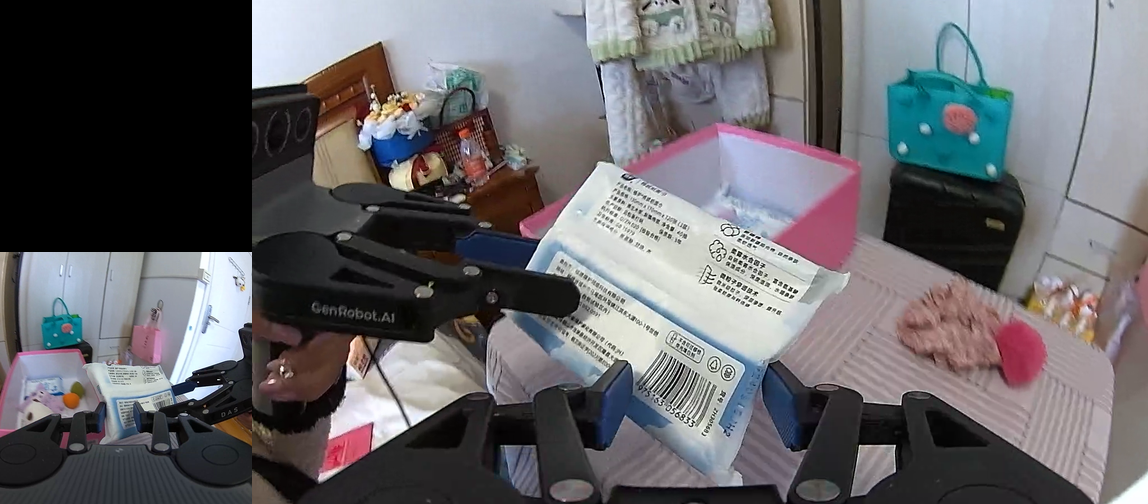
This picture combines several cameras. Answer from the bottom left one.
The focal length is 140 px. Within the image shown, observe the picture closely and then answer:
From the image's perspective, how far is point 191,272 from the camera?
2.271 feet

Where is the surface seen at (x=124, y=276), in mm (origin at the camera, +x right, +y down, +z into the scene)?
(-5, -898, 1054)

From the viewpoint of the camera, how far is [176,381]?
3.668 feet

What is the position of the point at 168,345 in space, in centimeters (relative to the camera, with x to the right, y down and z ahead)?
(32.0, -23.8, 104.0)

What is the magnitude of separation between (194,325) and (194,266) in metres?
0.42

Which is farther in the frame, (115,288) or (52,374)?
(115,288)

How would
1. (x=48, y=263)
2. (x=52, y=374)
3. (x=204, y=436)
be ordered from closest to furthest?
1. (x=204, y=436)
2. (x=52, y=374)
3. (x=48, y=263)

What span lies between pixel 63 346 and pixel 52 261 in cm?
68.1

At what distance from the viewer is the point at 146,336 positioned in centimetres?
114.0

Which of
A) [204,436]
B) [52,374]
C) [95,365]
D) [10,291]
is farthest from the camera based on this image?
[10,291]

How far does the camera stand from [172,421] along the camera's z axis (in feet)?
0.33

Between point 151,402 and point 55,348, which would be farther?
point 55,348

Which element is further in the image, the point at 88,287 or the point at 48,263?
the point at 88,287

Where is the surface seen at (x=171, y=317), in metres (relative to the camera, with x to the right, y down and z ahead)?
(0.339, -0.441, 0.963)

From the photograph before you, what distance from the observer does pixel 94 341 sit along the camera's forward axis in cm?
128.6

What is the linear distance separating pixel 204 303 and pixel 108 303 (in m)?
0.79

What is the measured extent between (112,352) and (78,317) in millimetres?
562

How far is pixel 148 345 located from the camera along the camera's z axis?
112.7cm

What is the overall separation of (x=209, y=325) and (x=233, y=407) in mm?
1051

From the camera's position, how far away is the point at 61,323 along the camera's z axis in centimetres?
85.8

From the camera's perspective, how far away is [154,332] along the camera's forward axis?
1044mm

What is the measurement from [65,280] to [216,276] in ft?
3.70

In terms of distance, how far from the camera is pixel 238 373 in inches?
6.47
